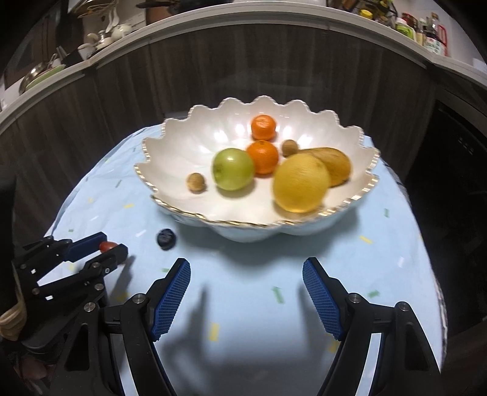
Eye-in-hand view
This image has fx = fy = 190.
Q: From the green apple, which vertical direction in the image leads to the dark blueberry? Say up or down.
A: Down
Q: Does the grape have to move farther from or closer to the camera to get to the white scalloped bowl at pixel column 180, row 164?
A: Farther
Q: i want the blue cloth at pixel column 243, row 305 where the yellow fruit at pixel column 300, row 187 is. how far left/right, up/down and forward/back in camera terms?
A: 4.8 cm right, 9.6 cm up and 1.6 cm forward
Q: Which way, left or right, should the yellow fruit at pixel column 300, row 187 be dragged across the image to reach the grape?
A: Left
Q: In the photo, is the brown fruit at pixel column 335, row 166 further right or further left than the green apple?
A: Right
